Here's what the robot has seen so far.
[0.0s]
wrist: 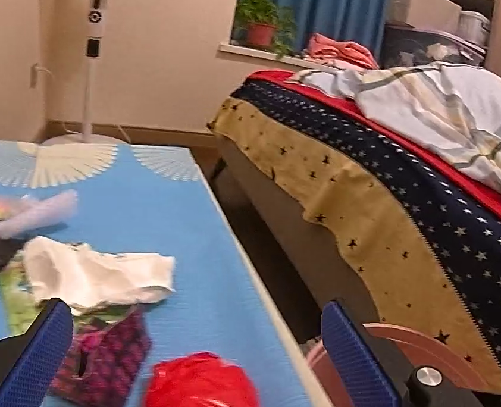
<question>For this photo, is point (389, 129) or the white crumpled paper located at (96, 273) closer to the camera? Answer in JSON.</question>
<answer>{"result": "white crumpled paper located at (96, 273)"}</answer>
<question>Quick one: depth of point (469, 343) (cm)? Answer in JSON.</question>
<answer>{"result_cm": 34.7}</answer>
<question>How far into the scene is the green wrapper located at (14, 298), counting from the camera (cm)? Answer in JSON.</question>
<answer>{"result_cm": 25.0}</answer>
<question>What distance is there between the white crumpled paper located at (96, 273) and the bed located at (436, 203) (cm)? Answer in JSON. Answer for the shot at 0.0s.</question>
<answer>{"result_cm": 39.1}</answer>
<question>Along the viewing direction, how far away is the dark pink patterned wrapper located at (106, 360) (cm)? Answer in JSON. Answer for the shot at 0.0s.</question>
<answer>{"result_cm": 19.7}</answer>
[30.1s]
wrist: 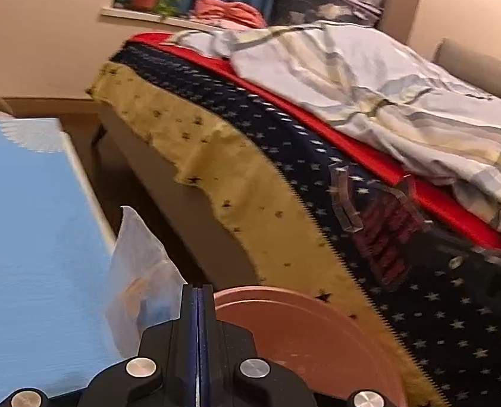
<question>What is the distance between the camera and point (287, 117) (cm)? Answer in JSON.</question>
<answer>{"result_cm": 49.9}</answer>
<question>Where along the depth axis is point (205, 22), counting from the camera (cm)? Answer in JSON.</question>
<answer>{"result_cm": 168.5}</answer>
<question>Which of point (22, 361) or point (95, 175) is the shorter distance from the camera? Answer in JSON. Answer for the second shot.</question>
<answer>{"result": "point (22, 361)"}</answer>
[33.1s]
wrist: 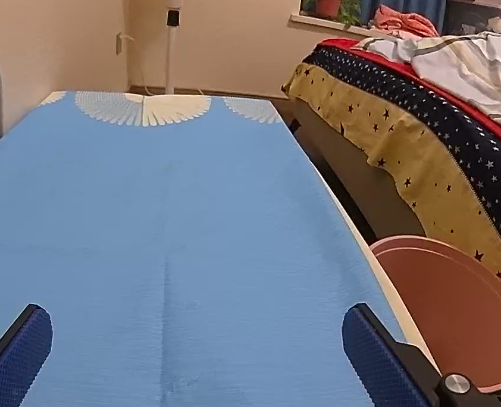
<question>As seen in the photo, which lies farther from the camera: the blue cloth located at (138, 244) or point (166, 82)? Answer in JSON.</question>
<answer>{"result": "point (166, 82)"}</answer>
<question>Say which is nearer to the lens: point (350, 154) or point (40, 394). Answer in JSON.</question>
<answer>{"result": "point (40, 394)"}</answer>
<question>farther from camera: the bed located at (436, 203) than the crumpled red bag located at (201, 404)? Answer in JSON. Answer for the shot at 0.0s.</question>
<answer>{"result": true}</answer>
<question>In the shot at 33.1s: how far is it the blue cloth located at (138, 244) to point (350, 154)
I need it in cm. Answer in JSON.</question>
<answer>{"result_cm": 69.8}</answer>
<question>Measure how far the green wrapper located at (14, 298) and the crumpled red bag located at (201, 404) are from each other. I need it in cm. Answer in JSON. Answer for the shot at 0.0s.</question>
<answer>{"result_cm": 18.0}</answer>
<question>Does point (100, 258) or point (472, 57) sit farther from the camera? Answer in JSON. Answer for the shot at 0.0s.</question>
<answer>{"result": "point (472, 57)"}</answer>
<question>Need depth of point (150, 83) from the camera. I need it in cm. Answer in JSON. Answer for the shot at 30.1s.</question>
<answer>{"result_cm": 82.2}</answer>
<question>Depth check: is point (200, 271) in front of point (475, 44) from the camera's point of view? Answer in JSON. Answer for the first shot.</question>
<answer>{"result": true}</answer>
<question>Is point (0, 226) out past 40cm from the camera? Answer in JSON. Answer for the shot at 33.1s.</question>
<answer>{"result": false}</answer>
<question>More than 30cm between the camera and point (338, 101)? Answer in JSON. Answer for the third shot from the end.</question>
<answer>{"result": true}</answer>
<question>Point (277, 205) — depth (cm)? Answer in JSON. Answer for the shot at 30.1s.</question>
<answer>{"result_cm": 49.2}</answer>
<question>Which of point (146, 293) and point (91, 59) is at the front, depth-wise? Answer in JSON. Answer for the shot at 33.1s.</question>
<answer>{"result": "point (146, 293)"}</answer>
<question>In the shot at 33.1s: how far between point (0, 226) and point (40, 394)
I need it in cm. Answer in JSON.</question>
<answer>{"result_cm": 19.3}</answer>
